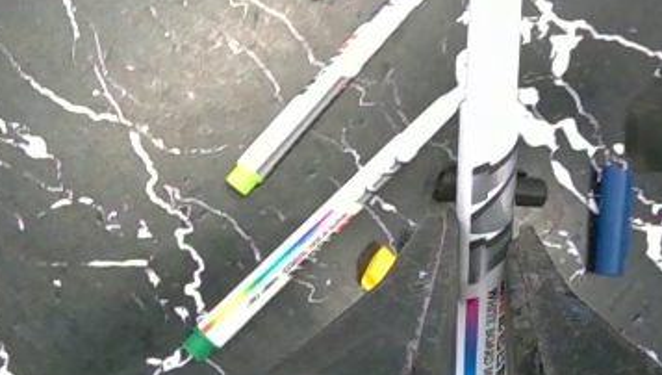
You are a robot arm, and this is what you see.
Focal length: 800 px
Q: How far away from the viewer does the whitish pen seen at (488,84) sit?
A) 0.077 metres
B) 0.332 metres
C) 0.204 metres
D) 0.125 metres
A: D
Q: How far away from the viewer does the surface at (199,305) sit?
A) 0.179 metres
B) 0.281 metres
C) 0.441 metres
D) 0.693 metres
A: B
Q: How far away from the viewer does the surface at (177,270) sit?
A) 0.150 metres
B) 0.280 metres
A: B
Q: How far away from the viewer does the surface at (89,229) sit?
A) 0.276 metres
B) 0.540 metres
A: A
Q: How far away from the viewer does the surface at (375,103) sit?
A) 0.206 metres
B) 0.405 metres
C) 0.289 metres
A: C
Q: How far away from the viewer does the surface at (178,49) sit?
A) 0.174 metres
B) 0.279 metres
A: B
